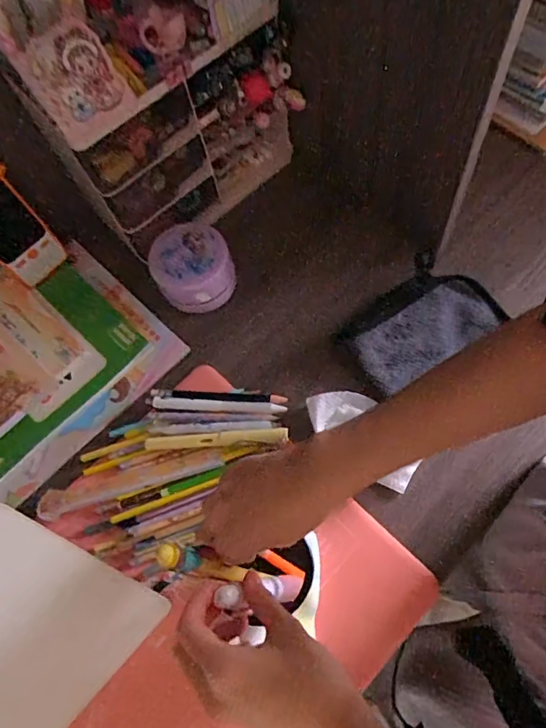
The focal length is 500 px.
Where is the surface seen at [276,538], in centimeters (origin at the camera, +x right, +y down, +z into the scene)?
(0.3, 11.5, 32.3)

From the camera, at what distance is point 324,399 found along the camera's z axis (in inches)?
19.33

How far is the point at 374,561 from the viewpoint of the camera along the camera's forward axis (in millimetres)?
450

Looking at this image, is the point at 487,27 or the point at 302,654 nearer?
the point at 302,654

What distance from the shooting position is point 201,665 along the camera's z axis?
0.890 ft

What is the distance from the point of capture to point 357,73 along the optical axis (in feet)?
1.762

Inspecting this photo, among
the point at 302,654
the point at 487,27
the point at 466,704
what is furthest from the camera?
the point at 487,27

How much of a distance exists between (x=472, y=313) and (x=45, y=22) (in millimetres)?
442

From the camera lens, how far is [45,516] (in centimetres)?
48.3

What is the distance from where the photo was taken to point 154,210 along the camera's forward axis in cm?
54.0

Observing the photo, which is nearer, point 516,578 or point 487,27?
point 516,578

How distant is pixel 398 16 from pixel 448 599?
1.717ft

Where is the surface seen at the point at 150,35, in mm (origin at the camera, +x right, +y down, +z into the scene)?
(-101, -273, 441)

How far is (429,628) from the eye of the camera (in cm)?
41.3

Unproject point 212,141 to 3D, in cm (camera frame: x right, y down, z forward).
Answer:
(-5.9, -22.3, 52.3)

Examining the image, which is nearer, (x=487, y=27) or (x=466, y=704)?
(x=466, y=704)

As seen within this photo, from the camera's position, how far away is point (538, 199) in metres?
0.577

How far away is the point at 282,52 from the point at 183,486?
429 millimetres

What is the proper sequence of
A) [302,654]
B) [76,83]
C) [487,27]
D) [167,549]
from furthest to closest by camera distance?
[487,27], [76,83], [167,549], [302,654]

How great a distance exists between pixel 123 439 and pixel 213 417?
0.313 ft

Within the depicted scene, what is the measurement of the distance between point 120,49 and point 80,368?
29.1 cm

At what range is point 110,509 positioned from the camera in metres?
0.484

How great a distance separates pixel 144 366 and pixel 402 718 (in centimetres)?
40.0
